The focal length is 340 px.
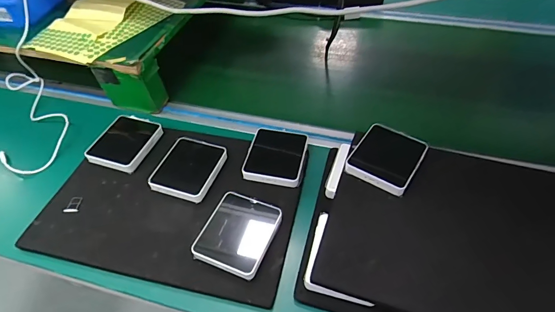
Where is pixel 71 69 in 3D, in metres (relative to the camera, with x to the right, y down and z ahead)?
(-0.425, -0.178, 0.704)

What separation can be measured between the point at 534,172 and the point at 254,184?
1.296ft

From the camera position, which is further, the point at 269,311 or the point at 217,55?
the point at 217,55

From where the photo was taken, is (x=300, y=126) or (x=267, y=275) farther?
(x=300, y=126)

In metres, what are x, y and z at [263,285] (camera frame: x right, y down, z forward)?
(-0.016, 0.154, 0.406)

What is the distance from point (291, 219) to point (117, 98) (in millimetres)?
381

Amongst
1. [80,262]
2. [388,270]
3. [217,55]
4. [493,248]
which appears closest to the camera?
[388,270]

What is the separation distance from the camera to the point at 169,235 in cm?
44.7

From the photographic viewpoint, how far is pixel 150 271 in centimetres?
42.1

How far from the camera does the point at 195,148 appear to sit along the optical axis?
527mm

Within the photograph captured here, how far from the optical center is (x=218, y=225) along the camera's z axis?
44.2 centimetres

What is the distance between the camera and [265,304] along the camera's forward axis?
39.5 centimetres

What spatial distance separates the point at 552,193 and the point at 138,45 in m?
0.671

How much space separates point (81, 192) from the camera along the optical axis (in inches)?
19.69

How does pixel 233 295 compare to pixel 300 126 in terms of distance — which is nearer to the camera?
pixel 233 295

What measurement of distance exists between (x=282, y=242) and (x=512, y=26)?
1550 millimetres

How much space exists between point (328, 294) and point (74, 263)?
31.9cm

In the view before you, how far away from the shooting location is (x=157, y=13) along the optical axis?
648 mm

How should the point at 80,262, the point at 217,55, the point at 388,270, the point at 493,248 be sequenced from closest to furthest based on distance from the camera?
the point at 388,270 < the point at 80,262 < the point at 493,248 < the point at 217,55

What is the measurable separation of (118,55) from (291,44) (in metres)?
0.385

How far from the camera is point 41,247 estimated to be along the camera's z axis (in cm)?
44.0

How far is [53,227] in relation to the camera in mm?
459

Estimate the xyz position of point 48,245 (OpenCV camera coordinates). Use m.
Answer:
(-0.296, 0.116, 0.441)
